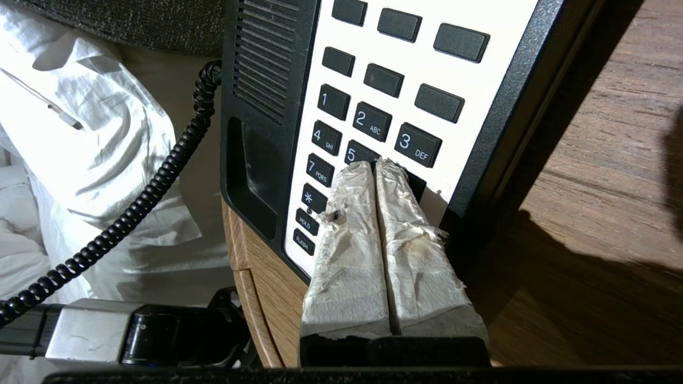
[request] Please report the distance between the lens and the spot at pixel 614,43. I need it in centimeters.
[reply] 10.7 centimeters
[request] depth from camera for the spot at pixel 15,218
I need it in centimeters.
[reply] 97.1 centimeters
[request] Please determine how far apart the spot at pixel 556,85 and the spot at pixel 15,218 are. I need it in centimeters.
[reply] 133.3 centimeters
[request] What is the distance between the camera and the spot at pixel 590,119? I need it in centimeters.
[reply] 11.3 centimeters
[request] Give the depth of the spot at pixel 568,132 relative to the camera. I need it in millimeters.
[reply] 119 millimeters
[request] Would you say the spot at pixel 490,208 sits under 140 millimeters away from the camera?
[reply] yes
